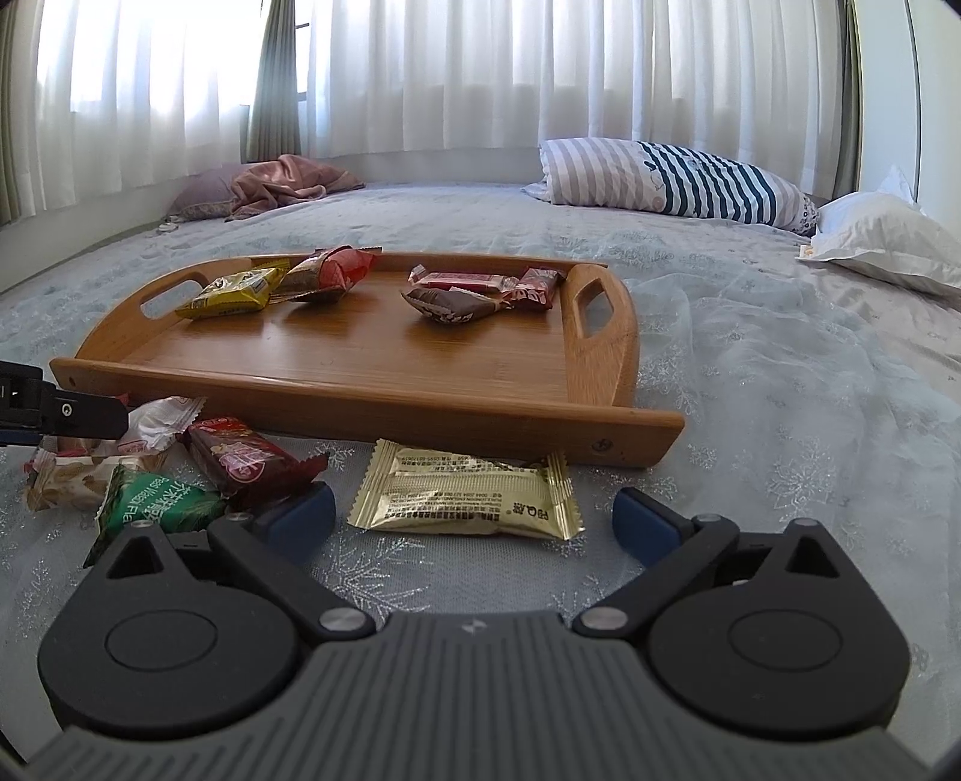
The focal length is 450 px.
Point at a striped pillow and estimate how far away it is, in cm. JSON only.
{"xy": [673, 178], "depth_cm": 107.7}
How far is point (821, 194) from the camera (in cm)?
128.6
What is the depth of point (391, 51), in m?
1.371
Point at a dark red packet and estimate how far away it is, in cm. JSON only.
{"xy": [247, 460], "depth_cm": 12.9}
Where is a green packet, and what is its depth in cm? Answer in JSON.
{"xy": [154, 505], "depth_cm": 10.6}
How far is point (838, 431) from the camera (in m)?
0.182
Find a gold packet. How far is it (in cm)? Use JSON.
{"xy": [472, 496], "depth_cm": 14.2}
